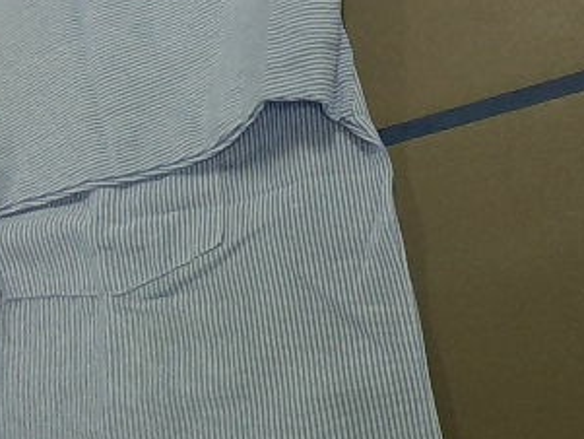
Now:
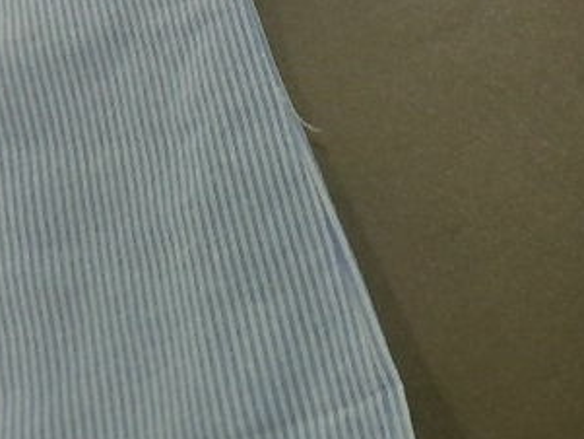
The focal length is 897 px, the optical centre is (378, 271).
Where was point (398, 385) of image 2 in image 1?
out of view
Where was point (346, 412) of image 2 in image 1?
out of view
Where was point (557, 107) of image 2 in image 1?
out of view
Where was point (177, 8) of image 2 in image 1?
out of view
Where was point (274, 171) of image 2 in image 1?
out of view
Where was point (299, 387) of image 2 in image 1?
out of view
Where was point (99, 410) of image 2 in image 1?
out of view
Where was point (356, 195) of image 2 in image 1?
out of view
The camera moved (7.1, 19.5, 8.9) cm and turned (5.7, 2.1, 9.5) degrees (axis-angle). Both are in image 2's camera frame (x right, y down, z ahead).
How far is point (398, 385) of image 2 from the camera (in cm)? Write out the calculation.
Match in image 1: out of view, so can't triangulate
Depth by eye ≈ 20.2 cm
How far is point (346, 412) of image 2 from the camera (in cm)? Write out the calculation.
Match in image 1: out of view, so can't triangulate
Depth by eye ≈ 20.4 cm
